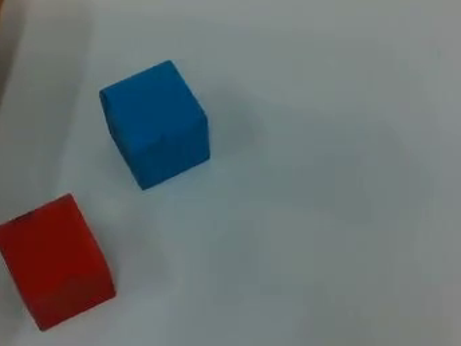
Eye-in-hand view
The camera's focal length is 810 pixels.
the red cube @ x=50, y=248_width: 4.8 centimetres
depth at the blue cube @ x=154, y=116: 47.9 centimetres
